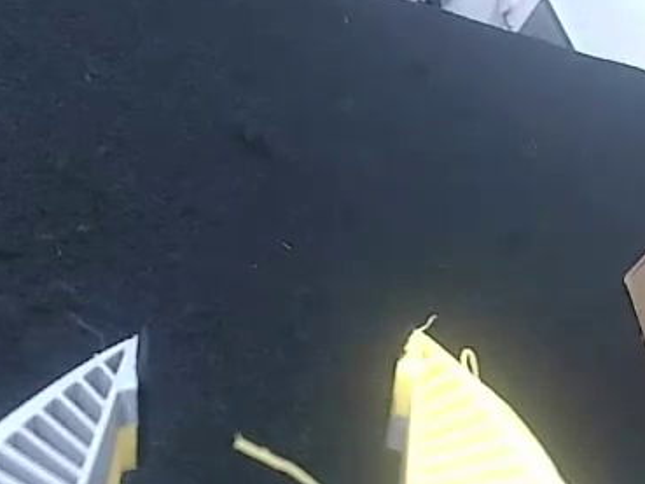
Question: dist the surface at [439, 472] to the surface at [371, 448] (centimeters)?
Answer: 13.4 centimeters

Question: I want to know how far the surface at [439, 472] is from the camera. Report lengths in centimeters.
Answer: 10.6 centimeters

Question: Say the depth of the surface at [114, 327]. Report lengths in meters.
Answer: 0.229 meters

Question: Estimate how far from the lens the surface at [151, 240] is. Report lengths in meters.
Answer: 0.258 meters

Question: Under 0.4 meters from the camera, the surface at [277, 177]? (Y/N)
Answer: Y

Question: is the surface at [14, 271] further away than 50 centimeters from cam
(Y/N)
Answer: N

